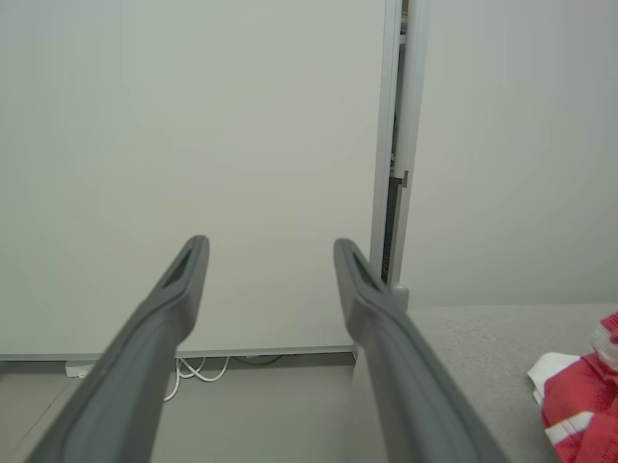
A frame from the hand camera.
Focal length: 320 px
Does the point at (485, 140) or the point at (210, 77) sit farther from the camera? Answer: the point at (485, 140)
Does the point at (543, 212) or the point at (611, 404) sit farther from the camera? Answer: the point at (543, 212)
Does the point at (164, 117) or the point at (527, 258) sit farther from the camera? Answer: the point at (527, 258)
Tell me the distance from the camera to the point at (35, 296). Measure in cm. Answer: about 66.2 cm
